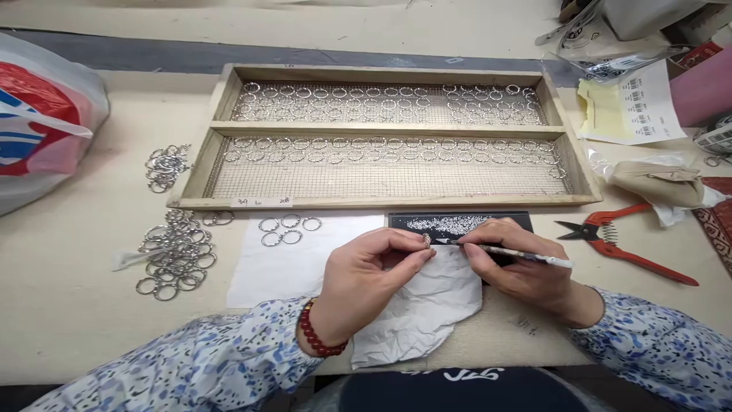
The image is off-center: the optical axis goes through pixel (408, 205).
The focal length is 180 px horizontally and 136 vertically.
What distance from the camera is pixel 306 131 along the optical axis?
233 mm

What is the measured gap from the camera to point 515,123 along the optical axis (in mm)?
272

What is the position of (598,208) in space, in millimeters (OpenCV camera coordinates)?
(255, 6, 243)

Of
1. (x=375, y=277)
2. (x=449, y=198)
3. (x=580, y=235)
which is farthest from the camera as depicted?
(x=580, y=235)

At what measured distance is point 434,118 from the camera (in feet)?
0.866

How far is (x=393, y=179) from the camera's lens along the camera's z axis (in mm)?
230

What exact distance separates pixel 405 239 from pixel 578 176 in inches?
9.82

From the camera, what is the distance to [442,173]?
0.238 metres

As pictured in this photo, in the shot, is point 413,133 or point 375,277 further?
point 413,133

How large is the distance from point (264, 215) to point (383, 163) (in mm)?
165

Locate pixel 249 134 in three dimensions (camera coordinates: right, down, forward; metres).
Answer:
(-0.213, -0.125, 0.243)

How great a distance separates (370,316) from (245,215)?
20.5cm

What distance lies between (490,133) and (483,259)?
0.704ft

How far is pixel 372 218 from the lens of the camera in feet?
0.712

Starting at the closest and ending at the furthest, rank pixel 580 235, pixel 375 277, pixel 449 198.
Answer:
pixel 375 277
pixel 449 198
pixel 580 235

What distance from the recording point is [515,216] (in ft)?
0.751

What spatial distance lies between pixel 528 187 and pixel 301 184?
0.293 meters

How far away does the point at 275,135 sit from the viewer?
242 mm

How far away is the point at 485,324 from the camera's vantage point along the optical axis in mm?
191

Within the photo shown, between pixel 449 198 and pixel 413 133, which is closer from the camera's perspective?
pixel 449 198

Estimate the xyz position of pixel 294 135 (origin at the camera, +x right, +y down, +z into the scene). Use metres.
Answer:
(-0.153, -0.124, 0.243)

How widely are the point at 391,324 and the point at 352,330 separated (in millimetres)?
66

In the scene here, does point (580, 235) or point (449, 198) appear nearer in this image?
point (449, 198)
